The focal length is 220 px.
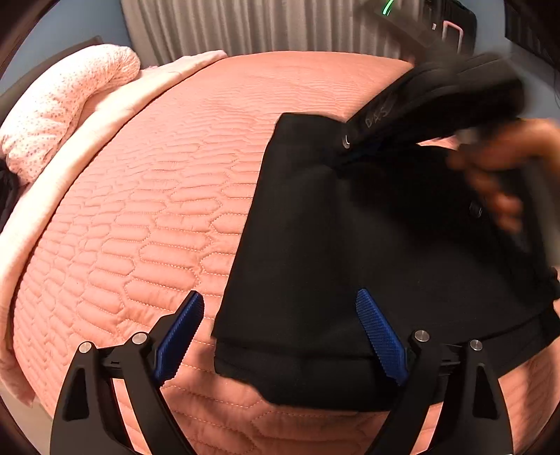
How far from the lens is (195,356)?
12.4 centimetres

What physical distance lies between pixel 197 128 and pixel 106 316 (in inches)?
12.12

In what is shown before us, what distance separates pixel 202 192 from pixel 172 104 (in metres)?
0.416

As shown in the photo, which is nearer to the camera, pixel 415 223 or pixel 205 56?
pixel 415 223

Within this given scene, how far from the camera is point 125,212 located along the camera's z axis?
204 millimetres

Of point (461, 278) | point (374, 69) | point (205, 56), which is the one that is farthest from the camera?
point (205, 56)

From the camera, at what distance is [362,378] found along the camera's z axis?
102 millimetres

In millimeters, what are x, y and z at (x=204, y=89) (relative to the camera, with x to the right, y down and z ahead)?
(-218, -402, 472)

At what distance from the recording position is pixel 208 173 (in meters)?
0.229

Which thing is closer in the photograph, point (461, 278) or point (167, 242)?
point (461, 278)

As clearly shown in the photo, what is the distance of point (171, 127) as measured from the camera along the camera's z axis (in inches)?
13.09

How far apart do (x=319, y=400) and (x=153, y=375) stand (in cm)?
9.7

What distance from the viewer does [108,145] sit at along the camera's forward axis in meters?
0.348

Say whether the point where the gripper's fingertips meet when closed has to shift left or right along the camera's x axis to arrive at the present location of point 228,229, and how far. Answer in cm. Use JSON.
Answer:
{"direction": "left", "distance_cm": 4.7}

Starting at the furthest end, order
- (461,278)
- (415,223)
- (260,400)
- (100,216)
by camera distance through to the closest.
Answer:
(100,216), (415,223), (461,278), (260,400)

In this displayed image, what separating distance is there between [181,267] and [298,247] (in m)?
0.096

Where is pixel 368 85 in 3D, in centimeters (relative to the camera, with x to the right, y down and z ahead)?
(22.6, -39.3, 43.8)

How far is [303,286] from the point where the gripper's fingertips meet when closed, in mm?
16

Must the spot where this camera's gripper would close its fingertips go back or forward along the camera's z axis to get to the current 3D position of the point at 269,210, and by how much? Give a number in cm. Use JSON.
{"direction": "forward", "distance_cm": 4.6}

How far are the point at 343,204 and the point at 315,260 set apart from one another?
6.1 centimetres

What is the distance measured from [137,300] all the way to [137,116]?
553mm

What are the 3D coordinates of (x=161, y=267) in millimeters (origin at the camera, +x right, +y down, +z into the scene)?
(-103, 28, 162)

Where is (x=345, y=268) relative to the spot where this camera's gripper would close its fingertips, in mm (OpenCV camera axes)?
(45, -10, 18)

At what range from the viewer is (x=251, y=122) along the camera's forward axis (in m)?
0.301

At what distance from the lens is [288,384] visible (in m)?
0.105

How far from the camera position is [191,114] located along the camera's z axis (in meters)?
0.357

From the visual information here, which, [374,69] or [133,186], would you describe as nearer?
[133,186]
